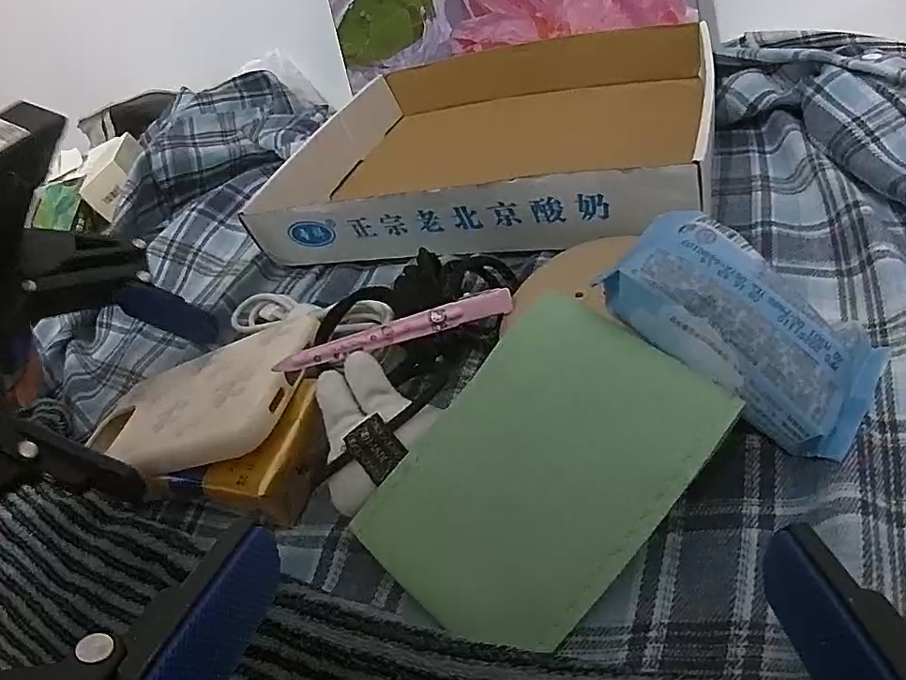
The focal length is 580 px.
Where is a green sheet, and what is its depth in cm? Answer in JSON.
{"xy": [552, 467], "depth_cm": 14.9}
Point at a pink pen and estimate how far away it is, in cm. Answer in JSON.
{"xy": [495, 302], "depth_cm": 19.9}
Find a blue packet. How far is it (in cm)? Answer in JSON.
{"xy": [693, 285], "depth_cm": 14.8}
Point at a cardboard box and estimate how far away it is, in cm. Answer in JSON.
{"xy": [563, 141], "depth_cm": 30.8}
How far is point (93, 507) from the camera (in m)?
0.188
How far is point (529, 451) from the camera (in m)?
0.151
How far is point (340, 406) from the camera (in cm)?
17.7
